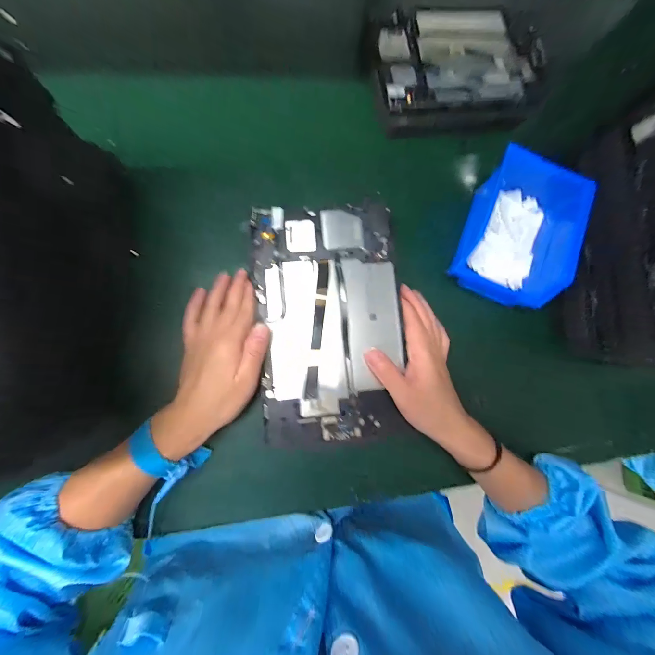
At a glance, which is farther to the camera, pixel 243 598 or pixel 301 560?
pixel 301 560

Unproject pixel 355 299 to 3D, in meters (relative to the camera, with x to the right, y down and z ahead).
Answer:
(0.028, -0.028, 0.306)

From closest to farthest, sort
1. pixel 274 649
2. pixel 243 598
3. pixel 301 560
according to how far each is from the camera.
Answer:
1. pixel 274 649
2. pixel 243 598
3. pixel 301 560

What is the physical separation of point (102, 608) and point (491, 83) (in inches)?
26.92

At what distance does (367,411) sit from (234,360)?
13.7cm

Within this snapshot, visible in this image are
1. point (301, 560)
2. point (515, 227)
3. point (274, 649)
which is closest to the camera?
point (274, 649)

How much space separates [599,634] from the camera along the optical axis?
0.231 meters

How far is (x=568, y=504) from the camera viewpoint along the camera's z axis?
266mm

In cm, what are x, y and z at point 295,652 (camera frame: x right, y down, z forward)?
(-2.0, 20.8, 19.0)

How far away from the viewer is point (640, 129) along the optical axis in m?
0.286

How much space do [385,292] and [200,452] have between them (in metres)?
0.245

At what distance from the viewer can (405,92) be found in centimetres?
37.2

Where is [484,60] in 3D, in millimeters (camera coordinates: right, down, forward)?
(204, -347, 385)

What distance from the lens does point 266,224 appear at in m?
0.304

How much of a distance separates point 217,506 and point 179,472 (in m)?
0.063

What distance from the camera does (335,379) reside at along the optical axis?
29.7cm

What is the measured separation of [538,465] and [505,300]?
0.587 feet

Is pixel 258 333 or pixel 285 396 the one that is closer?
pixel 258 333

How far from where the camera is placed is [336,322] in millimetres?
304

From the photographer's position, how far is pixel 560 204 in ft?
1.149

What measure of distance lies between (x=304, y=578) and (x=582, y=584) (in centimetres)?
22.9

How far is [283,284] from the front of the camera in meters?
0.303

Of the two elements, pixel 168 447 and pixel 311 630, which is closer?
pixel 311 630
